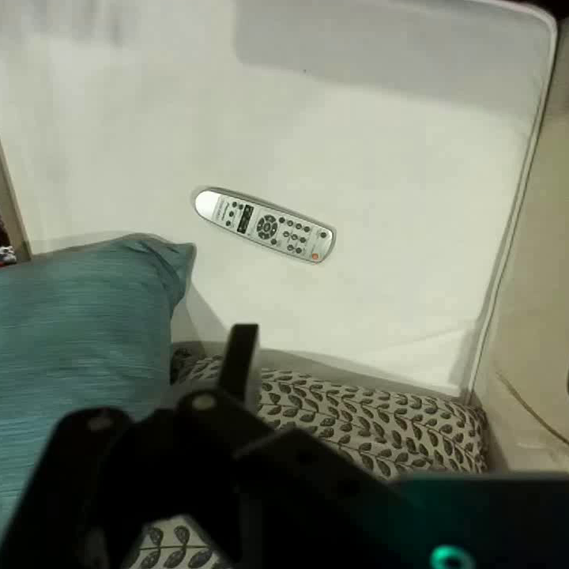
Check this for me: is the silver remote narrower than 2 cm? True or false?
false
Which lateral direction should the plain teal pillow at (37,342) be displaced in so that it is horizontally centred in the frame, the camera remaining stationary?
right
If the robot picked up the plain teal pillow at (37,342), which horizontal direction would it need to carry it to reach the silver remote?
right
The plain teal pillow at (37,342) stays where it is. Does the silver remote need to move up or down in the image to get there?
down
